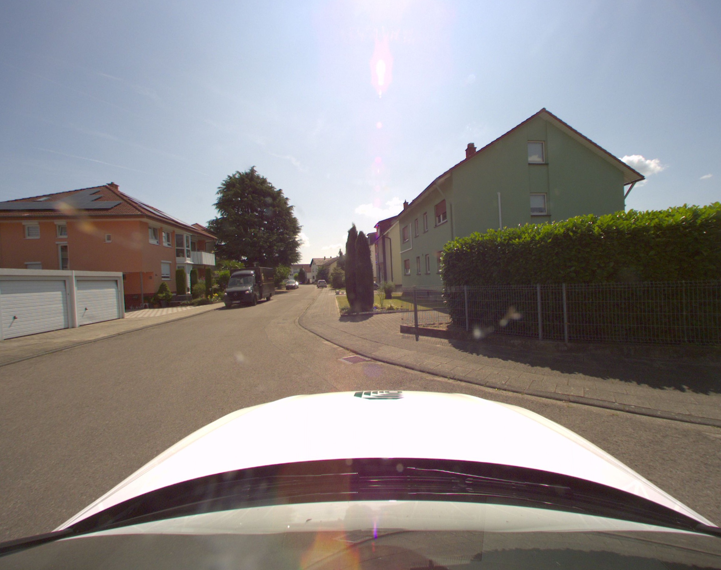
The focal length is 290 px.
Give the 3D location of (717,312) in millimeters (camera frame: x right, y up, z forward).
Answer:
(5714, -434, 4449)

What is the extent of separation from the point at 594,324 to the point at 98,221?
95.4 feet

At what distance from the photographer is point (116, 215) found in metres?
21.7

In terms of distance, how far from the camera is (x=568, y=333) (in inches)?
210

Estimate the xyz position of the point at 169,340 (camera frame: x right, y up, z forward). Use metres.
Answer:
(-5.66, -1.62, 9.11)

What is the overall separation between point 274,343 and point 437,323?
4.40 m

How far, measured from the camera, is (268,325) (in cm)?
1156

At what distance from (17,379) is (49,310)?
8812 mm

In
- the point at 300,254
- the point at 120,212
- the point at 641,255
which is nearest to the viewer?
the point at 641,255

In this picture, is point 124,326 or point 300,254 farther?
point 300,254

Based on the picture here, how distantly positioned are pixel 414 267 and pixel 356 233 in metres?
10.4

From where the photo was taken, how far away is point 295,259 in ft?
144

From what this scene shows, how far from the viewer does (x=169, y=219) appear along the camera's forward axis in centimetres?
2705

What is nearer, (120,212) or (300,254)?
(120,212)

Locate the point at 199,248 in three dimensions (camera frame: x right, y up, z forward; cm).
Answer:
(-1778, 398, 3354)

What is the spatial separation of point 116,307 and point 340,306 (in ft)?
38.6

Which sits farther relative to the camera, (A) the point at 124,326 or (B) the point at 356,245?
(A) the point at 124,326

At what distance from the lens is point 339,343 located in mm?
7657

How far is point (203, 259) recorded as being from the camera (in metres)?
30.9

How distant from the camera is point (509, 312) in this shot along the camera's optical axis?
6.22 metres

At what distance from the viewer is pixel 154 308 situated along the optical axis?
24190mm

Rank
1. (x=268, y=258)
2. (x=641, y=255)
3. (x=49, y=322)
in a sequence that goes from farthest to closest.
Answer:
(x=268, y=258) → (x=49, y=322) → (x=641, y=255)

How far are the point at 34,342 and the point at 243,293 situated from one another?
34.8 feet
